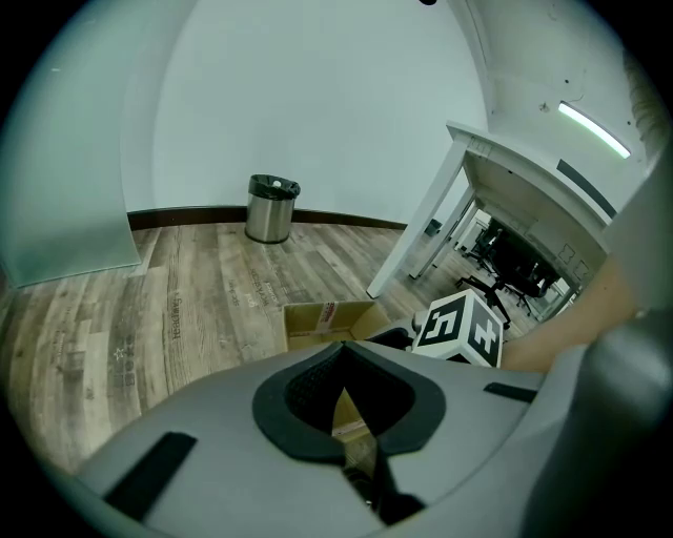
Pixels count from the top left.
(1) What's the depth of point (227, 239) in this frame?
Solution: Along the camera's viewing axis, point (227, 239) is 0.676 m out.
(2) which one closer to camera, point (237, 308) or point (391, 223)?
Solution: Of point (237, 308) and point (391, 223), nearest the camera position is point (237, 308).
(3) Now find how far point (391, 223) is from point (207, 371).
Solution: Measured point to point, point (207, 371) and point (391, 223) are 1.978 m apart.
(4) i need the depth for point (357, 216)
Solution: Point (357, 216) appears at a camera distance of 1.407 m.
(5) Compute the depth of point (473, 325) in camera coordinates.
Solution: From the lens, point (473, 325) is about 0.107 m away.
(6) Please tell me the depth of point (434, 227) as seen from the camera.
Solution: From the viewpoint of this photo, point (434, 227) is 2.665 m away.
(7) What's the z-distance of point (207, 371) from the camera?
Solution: The camera is separated from point (207, 371) by 0.279 m.
